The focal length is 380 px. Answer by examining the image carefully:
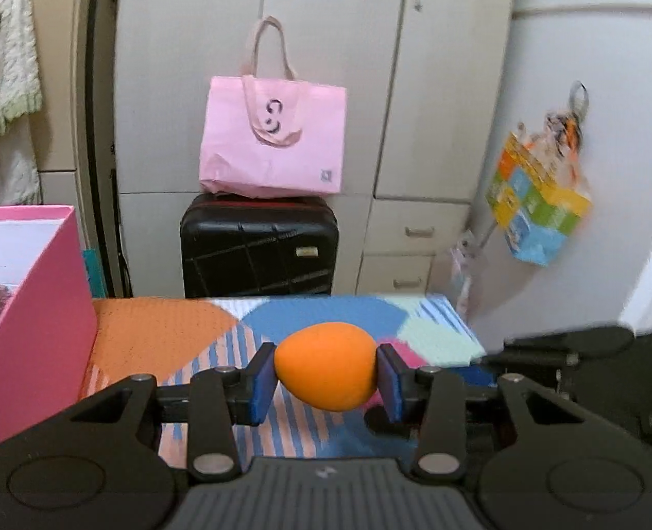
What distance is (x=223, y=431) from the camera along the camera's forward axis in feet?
0.24

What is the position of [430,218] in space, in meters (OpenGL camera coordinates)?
(0.322, 0.144, -1.147)

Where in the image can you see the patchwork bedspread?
(319,313)

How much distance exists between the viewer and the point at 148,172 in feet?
2.90

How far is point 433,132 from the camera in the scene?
3.281ft

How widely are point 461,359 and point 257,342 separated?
0.576ft

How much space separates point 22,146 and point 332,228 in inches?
35.70

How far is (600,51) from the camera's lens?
589mm

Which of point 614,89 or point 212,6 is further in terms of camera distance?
point 212,6

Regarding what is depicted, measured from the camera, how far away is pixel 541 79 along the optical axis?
2.665 feet

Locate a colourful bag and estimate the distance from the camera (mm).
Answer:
(535, 206), 719 mm

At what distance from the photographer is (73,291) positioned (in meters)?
0.22

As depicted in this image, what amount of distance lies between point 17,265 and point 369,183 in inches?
36.07

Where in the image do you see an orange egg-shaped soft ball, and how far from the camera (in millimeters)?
[326, 365], 132 millimeters

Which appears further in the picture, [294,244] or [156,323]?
[294,244]

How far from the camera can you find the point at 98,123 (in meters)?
0.94

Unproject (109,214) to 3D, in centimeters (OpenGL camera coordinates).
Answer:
(-67.3, 15.8, -105.6)

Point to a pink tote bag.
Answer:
(274, 140)

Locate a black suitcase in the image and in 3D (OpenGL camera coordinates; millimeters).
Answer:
[259, 249], at (-140, 33, -811)

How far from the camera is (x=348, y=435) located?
23.3 cm

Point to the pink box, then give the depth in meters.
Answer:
(20, 325), 0.143 meters

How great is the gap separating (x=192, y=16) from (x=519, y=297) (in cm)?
107.3

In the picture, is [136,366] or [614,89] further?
[614,89]
